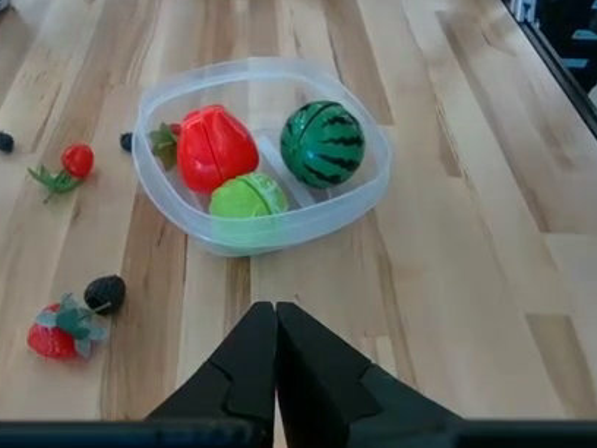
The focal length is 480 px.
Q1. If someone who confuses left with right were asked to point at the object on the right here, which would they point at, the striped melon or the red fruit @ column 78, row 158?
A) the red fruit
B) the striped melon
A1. A

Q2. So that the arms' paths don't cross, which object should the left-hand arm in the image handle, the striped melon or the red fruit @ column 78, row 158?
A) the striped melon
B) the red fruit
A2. B

